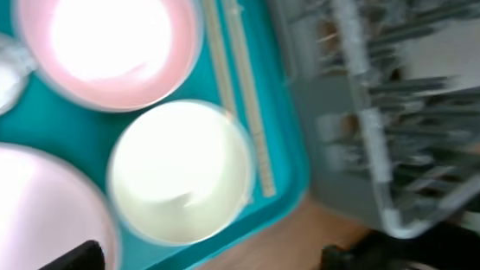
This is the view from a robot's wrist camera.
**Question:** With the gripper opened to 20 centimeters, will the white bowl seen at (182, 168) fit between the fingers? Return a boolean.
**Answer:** true

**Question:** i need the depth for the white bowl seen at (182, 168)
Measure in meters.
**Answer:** 0.258 meters

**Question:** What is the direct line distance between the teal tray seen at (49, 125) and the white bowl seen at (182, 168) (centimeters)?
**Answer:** 11.8 centimeters

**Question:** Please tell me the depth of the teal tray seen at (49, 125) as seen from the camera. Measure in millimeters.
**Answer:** 235 millimeters

